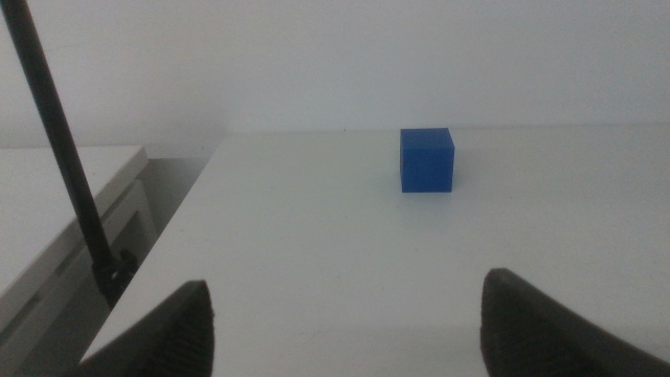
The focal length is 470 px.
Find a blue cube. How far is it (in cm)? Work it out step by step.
Position in the image: (426, 142)
Edge pixels: (427, 129), (427, 192)
Span in the image = 192 − 129 = 63 px
Real span ≈ 6.4 cm
Depth = focal length × real span / span in the image = 470 × 6.4 / 63 = 47.7 cm
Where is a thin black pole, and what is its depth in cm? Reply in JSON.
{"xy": [31, 52], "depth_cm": 36.3}
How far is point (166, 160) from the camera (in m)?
0.67
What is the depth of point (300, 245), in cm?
41.7
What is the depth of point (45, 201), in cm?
50.4
